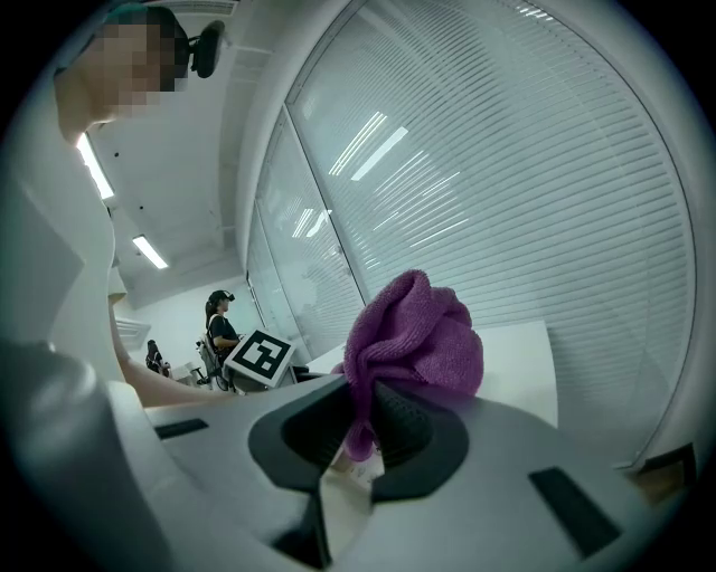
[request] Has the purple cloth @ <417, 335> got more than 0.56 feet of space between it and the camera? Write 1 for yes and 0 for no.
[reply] 0
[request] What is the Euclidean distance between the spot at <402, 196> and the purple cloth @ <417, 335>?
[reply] around 1.8 feet
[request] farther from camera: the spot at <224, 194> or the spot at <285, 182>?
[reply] the spot at <224, 194>
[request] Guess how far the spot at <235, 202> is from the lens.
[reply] around 8.5 feet
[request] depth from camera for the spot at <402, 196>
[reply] around 1.6 feet
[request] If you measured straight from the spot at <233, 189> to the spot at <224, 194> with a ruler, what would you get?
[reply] around 0.6 feet
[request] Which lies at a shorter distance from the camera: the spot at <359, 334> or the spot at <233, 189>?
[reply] the spot at <359, 334>
